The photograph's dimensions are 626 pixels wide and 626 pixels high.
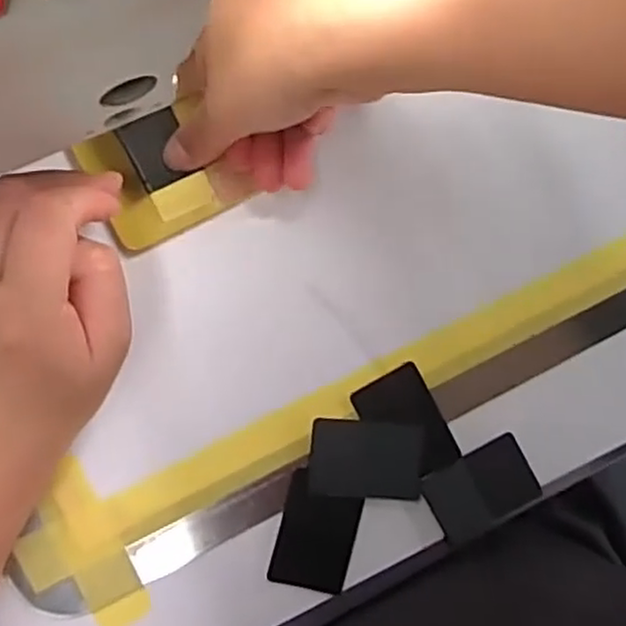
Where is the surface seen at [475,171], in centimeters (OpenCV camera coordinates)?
(8.0, -7.0, 34.3)

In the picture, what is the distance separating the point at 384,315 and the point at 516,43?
0.518 feet

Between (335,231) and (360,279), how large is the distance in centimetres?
2.6

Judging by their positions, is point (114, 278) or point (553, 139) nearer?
point (114, 278)

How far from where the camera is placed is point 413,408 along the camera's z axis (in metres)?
0.33

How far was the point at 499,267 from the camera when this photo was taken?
0.34 metres

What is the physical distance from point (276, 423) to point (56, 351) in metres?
0.12

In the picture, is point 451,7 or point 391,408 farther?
point 391,408

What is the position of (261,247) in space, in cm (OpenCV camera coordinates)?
(-2.4, -3.0, 32.9)

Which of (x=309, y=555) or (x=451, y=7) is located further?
(x=309, y=555)

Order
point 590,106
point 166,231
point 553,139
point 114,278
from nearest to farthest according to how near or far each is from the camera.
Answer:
1. point 590,106
2. point 114,278
3. point 166,231
4. point 553,139

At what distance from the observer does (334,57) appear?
227 mm

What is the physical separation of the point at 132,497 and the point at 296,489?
2.86 inches

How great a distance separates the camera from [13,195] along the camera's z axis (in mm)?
239

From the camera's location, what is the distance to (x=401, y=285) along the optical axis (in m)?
0.33

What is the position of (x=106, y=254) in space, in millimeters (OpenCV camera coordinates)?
(-75, -22, 260)

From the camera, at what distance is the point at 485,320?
33.5 centimetres

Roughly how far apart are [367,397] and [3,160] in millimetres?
185

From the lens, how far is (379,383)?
333 mm

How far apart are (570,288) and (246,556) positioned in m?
0.20

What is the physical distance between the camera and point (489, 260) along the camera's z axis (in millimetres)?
337

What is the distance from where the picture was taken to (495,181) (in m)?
0.34

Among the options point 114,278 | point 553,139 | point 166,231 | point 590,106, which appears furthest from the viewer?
point 553,139
